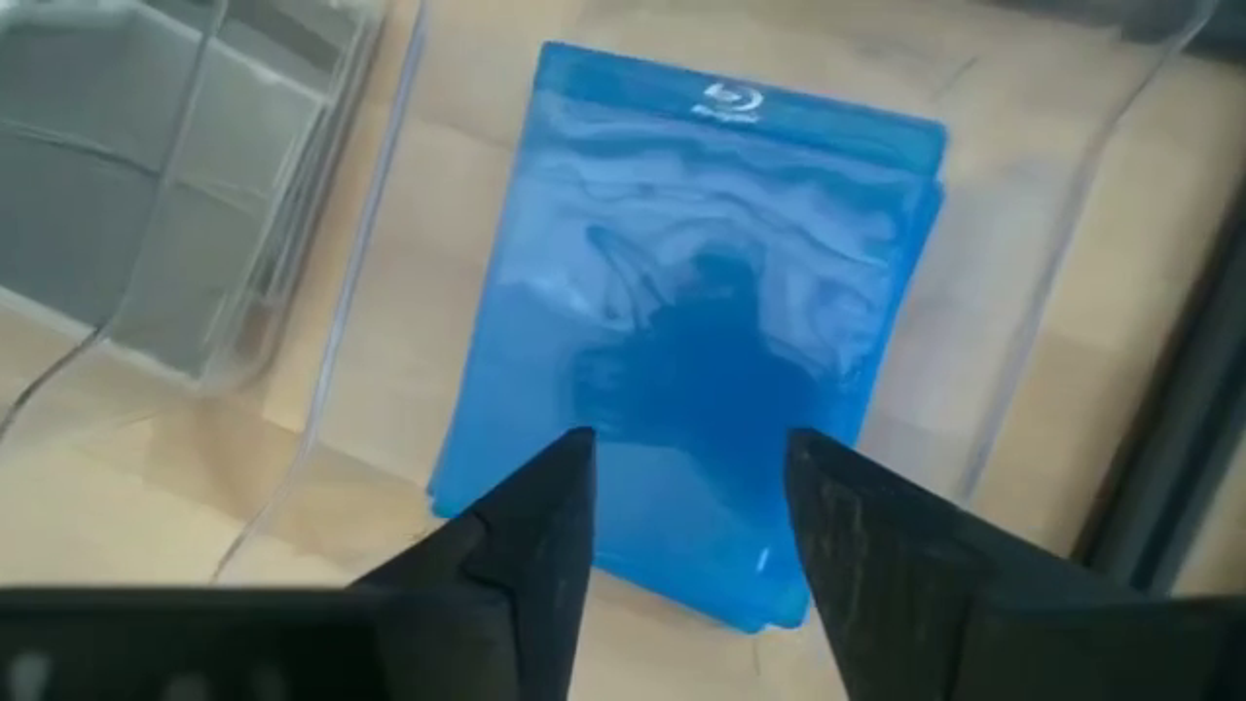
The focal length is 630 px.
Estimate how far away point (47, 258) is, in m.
0.28
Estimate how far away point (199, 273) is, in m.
0.27
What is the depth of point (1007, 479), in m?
0.23
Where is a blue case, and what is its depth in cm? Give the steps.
Location: (725, 201)
Endpoints: (625, 577), (752, 85)
Size in pixels = √((752 − 625)² + (577 − 85)²) = 508 px
True size ≈ 16.6 cm
Depth = focal length × true size / size in pixels = 630 × 16.6 / 508 = 20.6 cm
